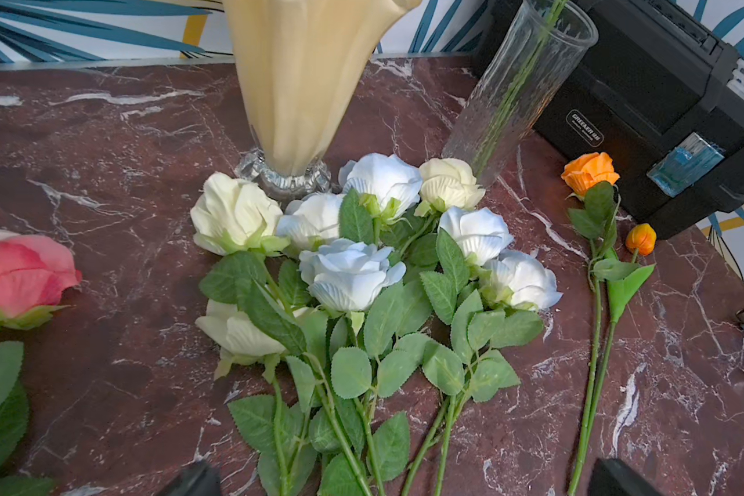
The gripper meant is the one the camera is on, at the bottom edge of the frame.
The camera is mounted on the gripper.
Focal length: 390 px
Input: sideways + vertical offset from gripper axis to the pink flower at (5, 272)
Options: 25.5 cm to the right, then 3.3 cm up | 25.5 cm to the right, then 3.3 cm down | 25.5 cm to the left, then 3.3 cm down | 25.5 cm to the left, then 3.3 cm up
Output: 25.5 cm to the left, then 3.3 cm down
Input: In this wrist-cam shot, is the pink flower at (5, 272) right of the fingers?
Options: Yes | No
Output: No
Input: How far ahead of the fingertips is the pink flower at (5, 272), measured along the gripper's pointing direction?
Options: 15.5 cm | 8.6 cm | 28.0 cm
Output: 15.5 cm
